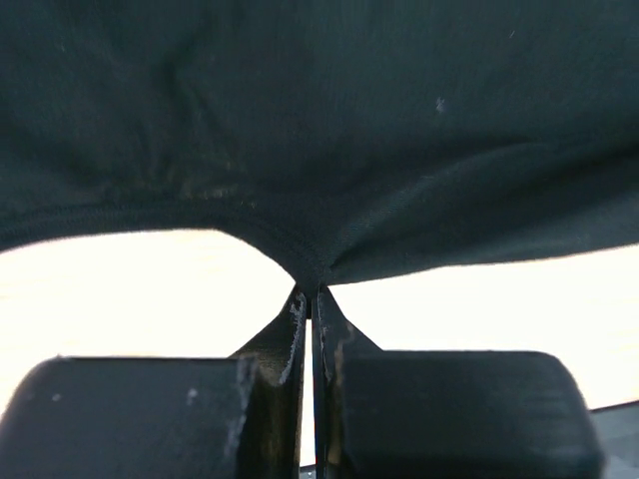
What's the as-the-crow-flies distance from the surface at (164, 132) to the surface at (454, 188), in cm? 13.9 cm.
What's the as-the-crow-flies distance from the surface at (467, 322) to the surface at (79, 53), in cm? 25.7 cm.
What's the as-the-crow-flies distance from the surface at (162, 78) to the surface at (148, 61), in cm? 0.8 cm.
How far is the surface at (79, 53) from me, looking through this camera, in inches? 6.1 in.
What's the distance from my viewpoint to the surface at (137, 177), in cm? 17.7 cm.
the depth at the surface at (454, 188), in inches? 7.7 in.
